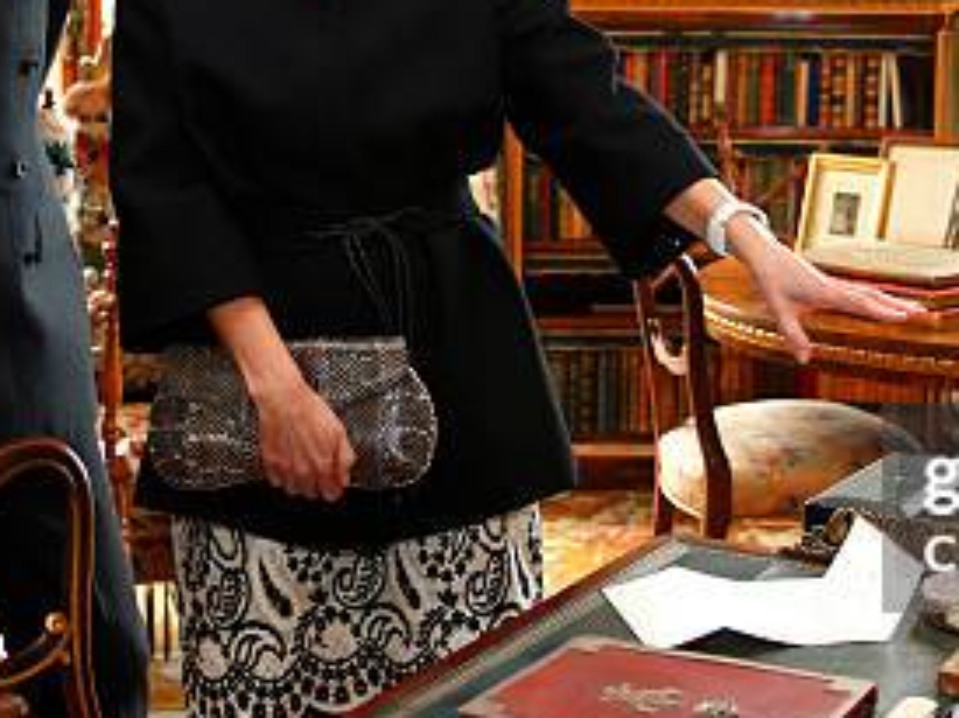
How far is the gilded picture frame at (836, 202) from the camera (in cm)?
451.2
